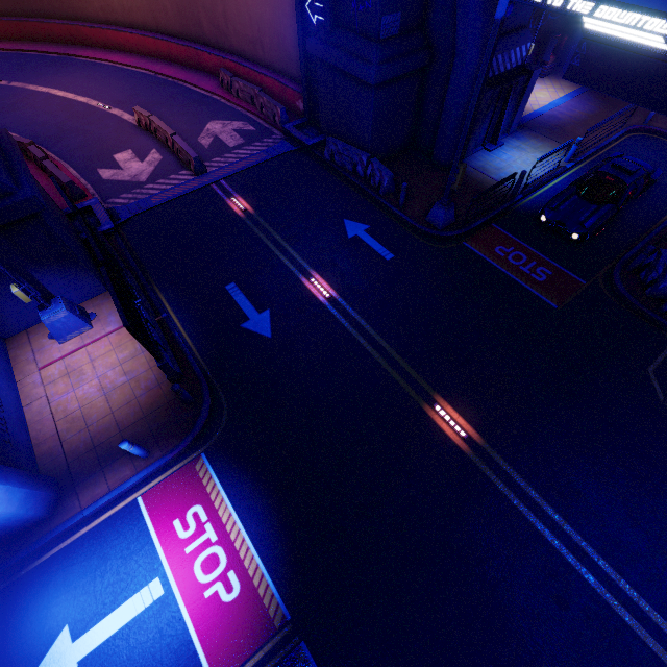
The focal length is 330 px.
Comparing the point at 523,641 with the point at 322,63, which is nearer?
the point at 523,641

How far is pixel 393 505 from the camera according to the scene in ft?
27.2

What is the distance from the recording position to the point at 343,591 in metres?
7.41

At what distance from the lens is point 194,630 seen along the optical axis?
711 centimetres

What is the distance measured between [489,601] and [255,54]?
2636 cm

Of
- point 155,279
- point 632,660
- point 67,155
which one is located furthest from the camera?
point 67,155

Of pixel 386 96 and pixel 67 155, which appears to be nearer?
pixel 386 96

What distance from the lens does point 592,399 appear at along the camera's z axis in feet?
31.8

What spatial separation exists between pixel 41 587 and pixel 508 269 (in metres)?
16.2

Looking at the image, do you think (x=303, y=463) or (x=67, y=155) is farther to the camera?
(x=67, y=155)

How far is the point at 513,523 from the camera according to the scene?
805 centimetres

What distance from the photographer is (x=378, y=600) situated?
7316mm

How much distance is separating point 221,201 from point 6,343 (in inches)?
369

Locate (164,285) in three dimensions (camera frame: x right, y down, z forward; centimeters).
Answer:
(-630, -180, 1241)

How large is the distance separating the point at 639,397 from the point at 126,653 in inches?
563

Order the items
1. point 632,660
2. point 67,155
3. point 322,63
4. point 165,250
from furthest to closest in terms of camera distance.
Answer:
1. point 67,155
2. point 322,63
3. point 165,250
4. point 632,660

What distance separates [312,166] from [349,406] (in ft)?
40.7

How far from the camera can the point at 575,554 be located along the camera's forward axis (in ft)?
25.2

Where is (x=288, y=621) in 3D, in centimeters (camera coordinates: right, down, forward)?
(-97, 618, 716)

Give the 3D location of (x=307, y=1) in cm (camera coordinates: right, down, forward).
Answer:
(-108, -1398, 1405)

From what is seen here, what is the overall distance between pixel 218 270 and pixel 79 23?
1079 inches

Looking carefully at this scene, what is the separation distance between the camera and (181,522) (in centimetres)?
820

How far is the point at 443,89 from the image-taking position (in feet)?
45.8
